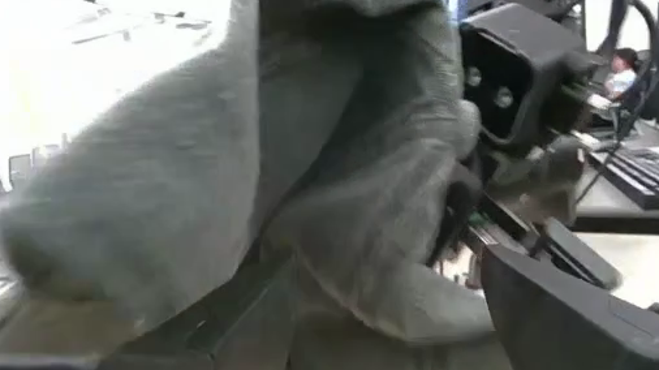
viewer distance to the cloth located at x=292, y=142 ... 10.8cm
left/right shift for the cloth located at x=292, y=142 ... left by 2.4cm
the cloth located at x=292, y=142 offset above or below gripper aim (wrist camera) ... up by 2.8cm
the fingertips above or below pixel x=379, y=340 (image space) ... above
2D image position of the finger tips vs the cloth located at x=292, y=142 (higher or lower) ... lower
